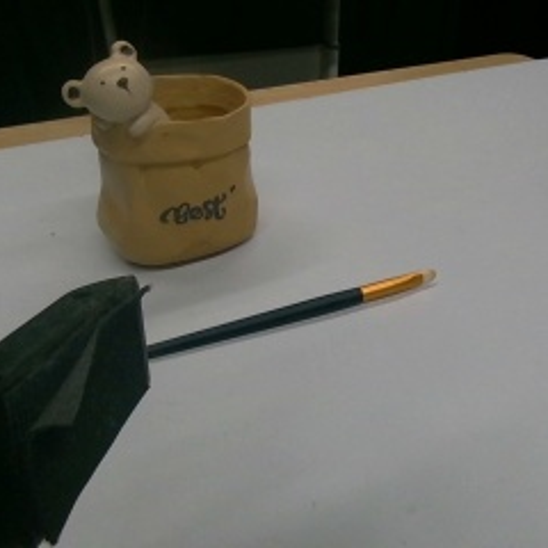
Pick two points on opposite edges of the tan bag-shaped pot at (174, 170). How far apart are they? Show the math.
Real span ≈ 9.9 cm
Opposite edges: (101, 166), (251, 124)
Span in the image = √((251 - 101)² + (166 - 124)²) = 156 px
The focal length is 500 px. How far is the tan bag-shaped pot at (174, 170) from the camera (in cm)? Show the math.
Distance = focal length · real span / span in the image = 500 · 9.9 / 156 = 31.7 cm
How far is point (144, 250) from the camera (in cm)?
33.2
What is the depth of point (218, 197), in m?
0.332
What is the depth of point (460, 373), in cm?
28.6
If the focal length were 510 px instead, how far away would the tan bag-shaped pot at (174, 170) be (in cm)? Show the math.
Distance = focal length · real span / span in the image = 510 · 9.9 / 156 = 32.4 cm
